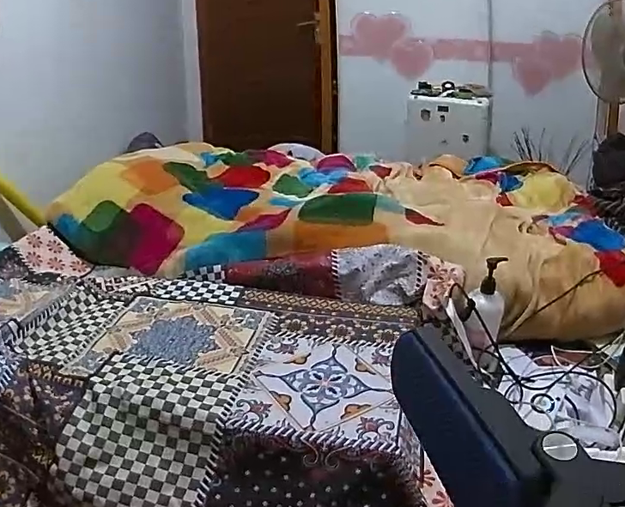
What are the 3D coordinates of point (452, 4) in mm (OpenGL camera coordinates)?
(736, 1141, -2304)

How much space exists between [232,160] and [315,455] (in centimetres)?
108.9

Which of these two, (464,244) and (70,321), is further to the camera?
(464,244)

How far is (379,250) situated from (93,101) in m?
1.818

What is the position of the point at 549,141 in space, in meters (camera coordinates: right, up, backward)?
(1.232, 0.509, -2.468)

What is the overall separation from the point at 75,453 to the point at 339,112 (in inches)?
89.04

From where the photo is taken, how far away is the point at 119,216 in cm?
114.6

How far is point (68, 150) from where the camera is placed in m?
2.077

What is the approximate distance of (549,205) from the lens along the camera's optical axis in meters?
1.427

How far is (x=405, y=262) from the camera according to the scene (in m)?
0.950

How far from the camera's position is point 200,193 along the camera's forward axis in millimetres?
1257

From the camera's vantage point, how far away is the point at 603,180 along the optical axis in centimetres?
152.3

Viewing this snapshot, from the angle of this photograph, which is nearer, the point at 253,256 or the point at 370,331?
the point at 370,331

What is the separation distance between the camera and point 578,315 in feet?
2.949

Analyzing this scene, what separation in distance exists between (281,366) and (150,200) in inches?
24.68

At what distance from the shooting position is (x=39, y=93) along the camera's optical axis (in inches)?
72.21

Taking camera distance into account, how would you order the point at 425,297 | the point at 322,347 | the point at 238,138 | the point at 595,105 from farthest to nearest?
the point at 238,138 > the point at 595,105 > the point at 425,297 > the point at 322,347
